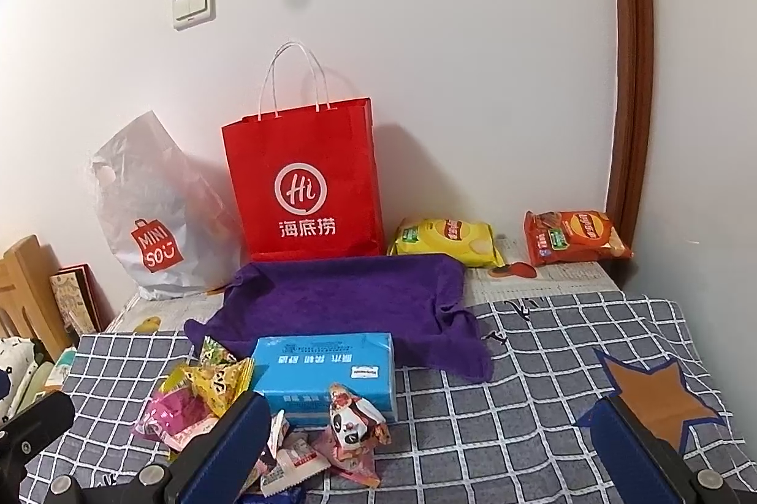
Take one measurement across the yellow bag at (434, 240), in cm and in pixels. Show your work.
Actual span ≈ 16.8 cm
Endpoints: (394, 237), (495, 246)
Span in the image = √((495 − 394)² + (246 − 237)²) = 101 px
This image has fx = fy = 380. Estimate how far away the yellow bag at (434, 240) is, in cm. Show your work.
Distance = focal length × actual span / span in the image = 380 × 16.8 / 101 = 63.2 cm
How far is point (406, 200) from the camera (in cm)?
68.6
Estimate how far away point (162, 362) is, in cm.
42.8
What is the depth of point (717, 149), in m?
0.411
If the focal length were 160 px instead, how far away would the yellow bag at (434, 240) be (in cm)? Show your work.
Distance = focal length × actual span / span in the image = 160 × 16.8 / 101 = 26.6 cm
